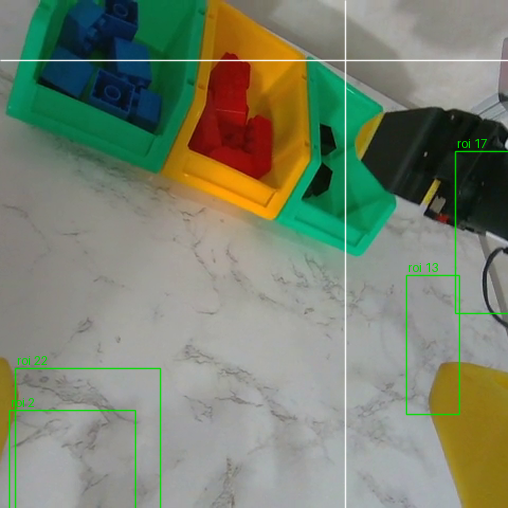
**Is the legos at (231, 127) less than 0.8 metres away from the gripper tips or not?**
Yes

